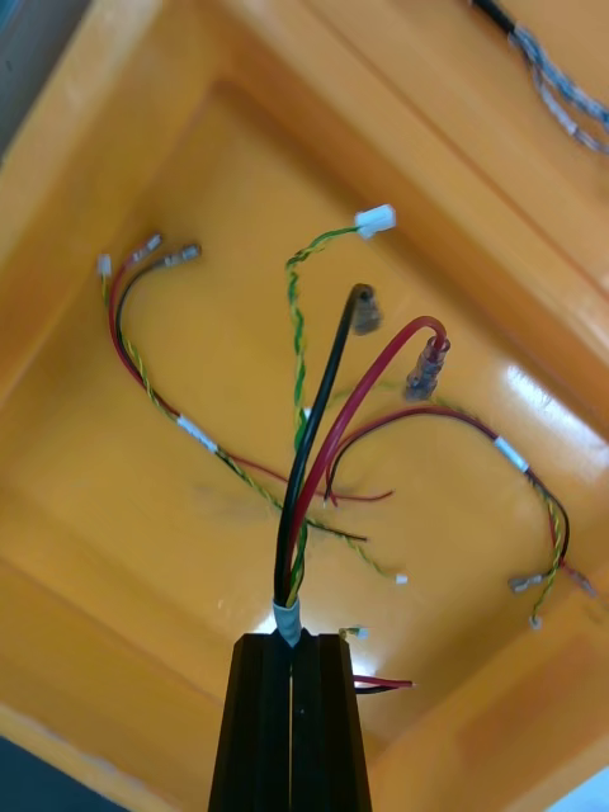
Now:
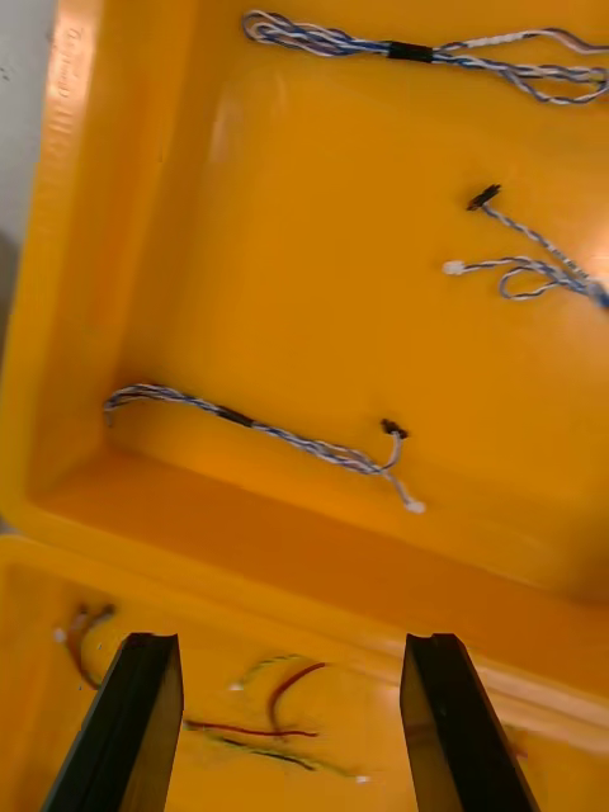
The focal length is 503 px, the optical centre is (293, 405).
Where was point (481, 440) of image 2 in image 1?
out of view
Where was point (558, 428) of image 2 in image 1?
out of view
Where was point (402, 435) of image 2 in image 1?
out of view
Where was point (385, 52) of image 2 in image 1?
out of view
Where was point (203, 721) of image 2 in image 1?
[241, 453]
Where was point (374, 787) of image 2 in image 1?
[407, 594]
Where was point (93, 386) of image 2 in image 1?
out of view
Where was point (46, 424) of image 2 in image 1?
out of view
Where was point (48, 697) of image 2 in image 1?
[46, 363]
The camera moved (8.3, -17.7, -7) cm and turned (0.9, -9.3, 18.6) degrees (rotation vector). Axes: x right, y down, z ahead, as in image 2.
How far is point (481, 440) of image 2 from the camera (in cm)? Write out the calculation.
Match in image 1: out of view, so can't triangulate
Estimated depth ~ 25.0 cm
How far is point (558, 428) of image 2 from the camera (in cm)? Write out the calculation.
Match in image 1: out of view, so can't triangulate
Estimated depth ~ 24.5 cm
